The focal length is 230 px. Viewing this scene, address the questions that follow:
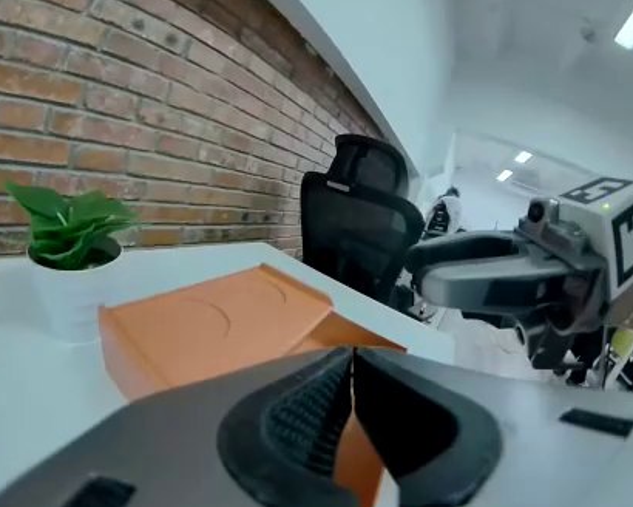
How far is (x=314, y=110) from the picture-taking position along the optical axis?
0.858 meters

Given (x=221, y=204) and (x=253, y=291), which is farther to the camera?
(x=221, y=204)

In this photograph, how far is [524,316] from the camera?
12.8cm

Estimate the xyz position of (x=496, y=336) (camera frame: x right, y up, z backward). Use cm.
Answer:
(210.8, -105.4, -224.8)

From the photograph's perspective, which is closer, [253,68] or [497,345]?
[253,68]

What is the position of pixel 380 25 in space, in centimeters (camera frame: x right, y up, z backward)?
(24.1, 97.1, -70.0)

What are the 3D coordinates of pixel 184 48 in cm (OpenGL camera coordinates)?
(-33.6, 47.2, -40.8)

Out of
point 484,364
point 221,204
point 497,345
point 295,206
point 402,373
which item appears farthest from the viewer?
point 497,345

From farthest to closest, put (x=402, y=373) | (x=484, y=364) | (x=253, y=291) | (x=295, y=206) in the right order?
(x=484, y=364) → (x=295, y=206) → (x=253, y=291) → (x=402, y=373)

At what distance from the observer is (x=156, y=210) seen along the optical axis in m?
0.558

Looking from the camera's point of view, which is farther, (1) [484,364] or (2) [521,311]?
(1) [484,364]

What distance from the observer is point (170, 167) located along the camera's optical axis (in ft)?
1.769

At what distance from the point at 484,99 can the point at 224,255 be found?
3038 millimetres

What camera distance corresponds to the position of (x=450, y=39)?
150.3 cm

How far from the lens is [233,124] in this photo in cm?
62.5

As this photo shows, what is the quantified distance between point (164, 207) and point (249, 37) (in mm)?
531

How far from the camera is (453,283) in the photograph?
0.131m

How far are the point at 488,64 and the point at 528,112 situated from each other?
2.541 ft

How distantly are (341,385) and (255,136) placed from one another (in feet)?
2.558

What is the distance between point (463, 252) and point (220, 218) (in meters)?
0.719

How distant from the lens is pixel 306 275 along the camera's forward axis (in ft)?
1.972

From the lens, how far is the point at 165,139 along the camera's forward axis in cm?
49.7

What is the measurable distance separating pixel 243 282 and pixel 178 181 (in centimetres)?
43.0
